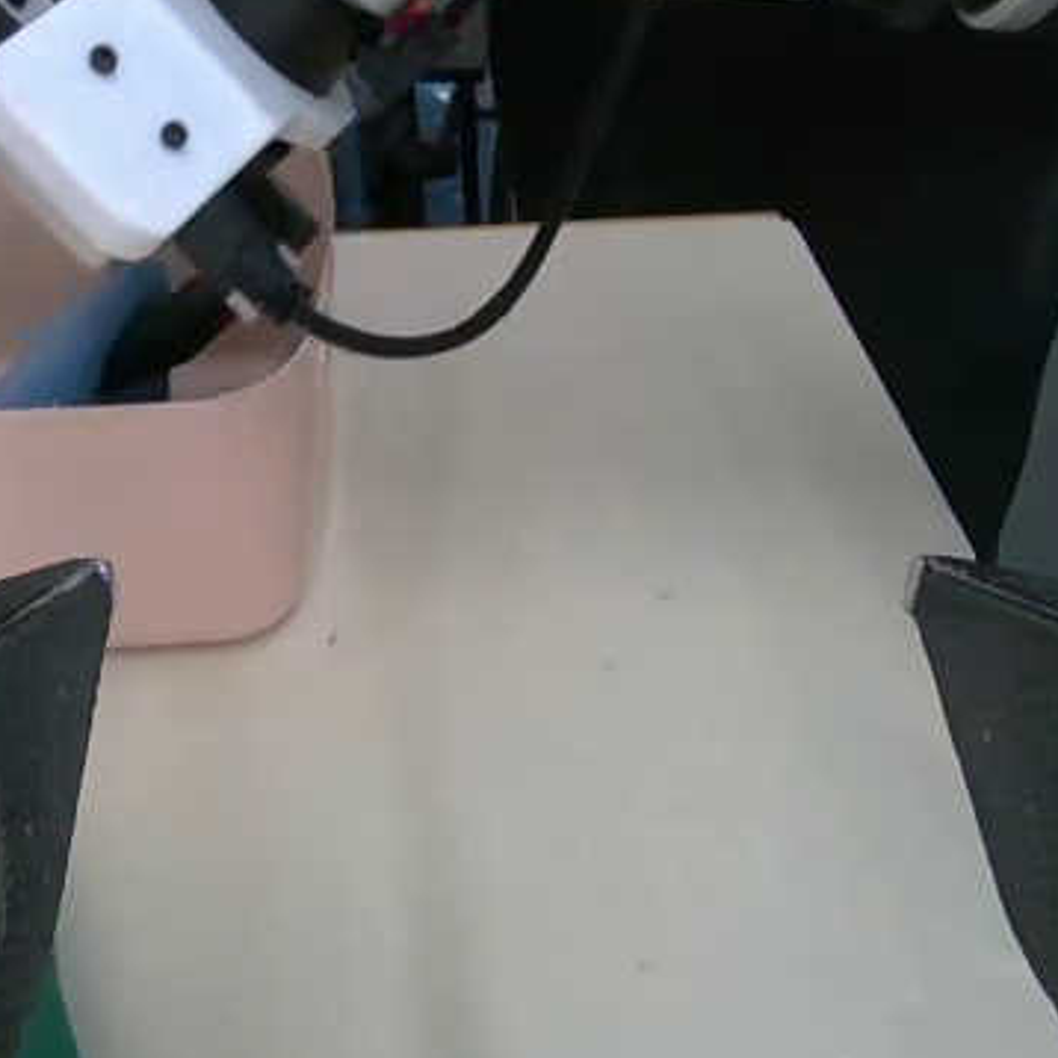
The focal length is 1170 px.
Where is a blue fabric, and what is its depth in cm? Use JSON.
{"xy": [63, 364], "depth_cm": 34.9}
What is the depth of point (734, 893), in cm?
27.3
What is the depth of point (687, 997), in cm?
25.5
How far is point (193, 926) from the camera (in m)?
0.277
